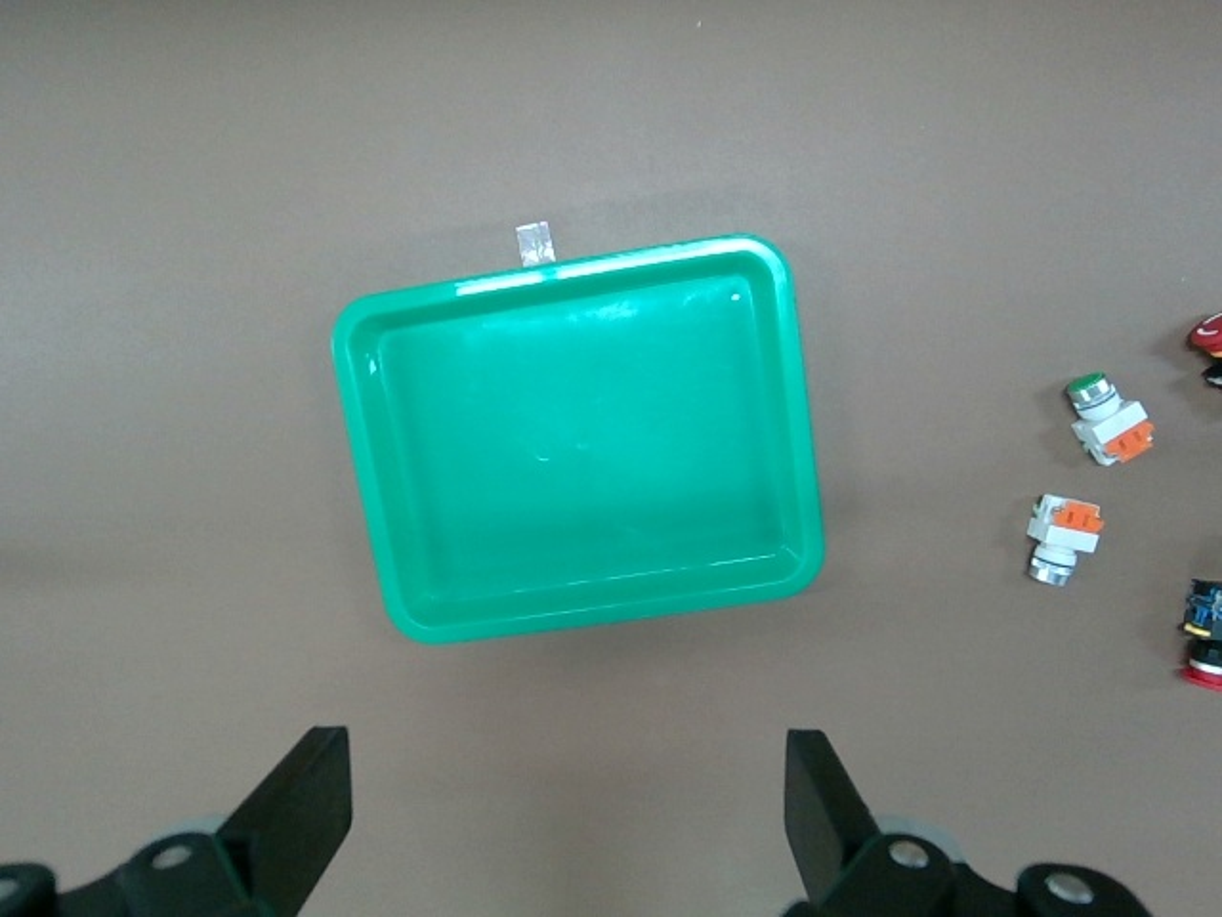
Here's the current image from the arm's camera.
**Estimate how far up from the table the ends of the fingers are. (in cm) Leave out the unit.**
41.0

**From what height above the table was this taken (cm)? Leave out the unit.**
56.0

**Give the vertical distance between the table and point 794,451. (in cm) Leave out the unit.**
2.8

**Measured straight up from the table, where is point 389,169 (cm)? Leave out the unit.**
0.0

